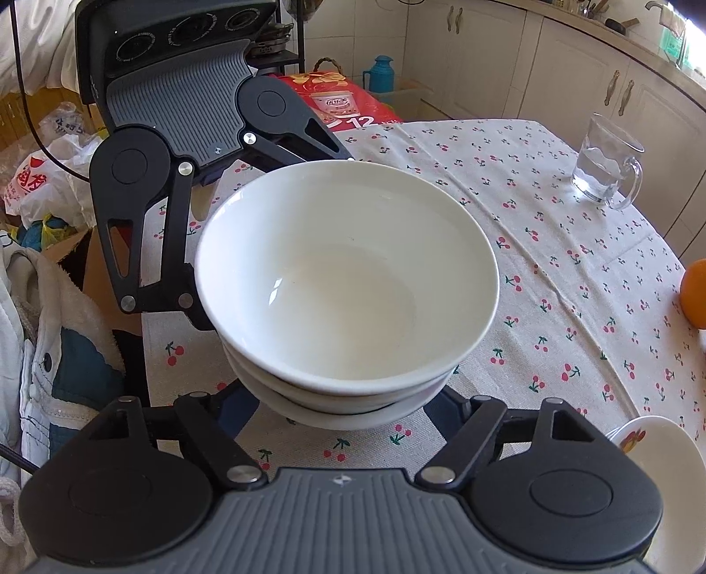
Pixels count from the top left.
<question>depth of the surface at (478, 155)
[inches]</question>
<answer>13.0 in</answer>
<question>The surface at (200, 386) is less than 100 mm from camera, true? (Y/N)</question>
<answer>N</answer>
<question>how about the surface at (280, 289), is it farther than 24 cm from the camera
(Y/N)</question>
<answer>N</answer>
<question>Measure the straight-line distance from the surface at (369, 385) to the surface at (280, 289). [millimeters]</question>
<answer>70 mm</answer>
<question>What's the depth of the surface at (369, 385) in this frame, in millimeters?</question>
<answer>80 mm</answer>
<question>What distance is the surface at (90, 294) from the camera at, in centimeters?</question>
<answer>45.0 cm</answer>
